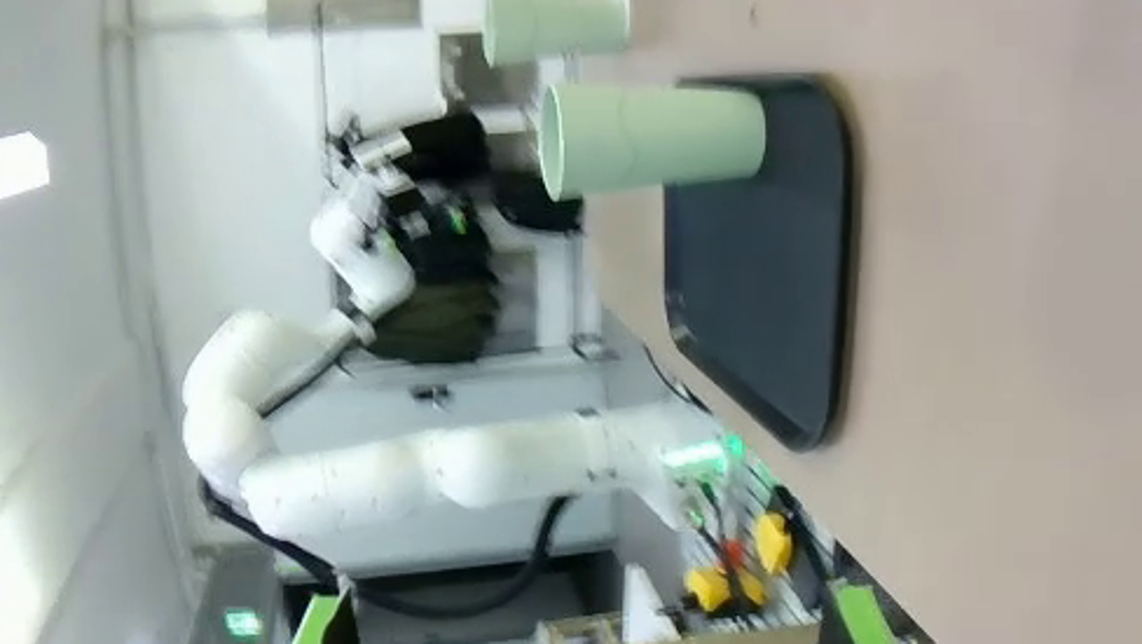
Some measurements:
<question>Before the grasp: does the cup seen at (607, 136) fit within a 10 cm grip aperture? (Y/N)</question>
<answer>Y.</answer>
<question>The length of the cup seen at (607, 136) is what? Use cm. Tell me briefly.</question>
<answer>End to end, the cup seen at (607, 136) spans about 17.1 cm.</answer>
